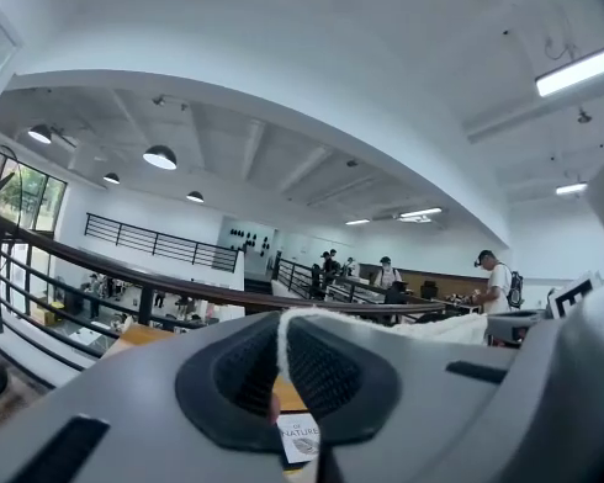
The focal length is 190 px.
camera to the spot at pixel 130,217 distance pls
That's 4.678 metres.
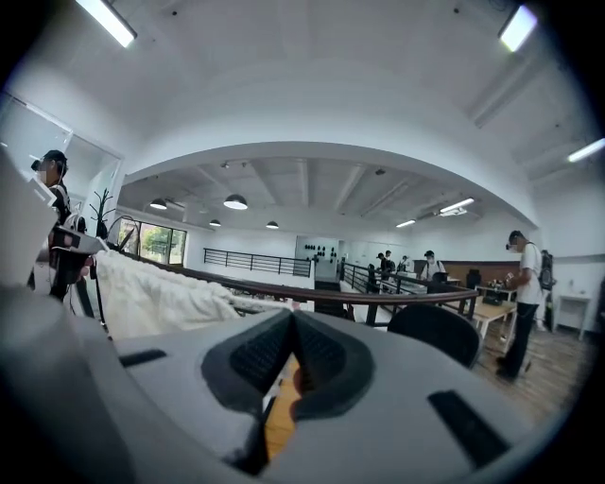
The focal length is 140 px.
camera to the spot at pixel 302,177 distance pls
That's 4.191 metres.
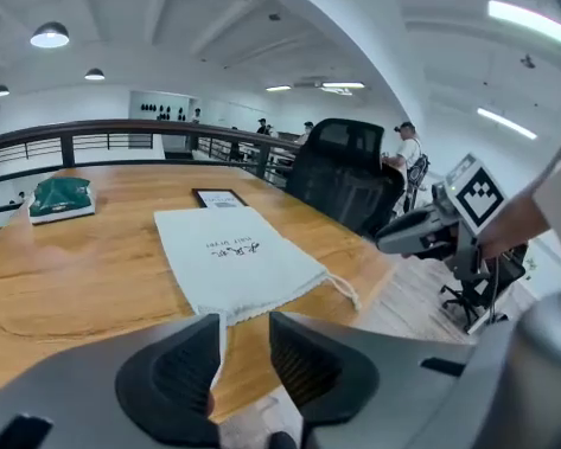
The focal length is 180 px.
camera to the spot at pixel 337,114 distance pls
That's 5.207 metres.
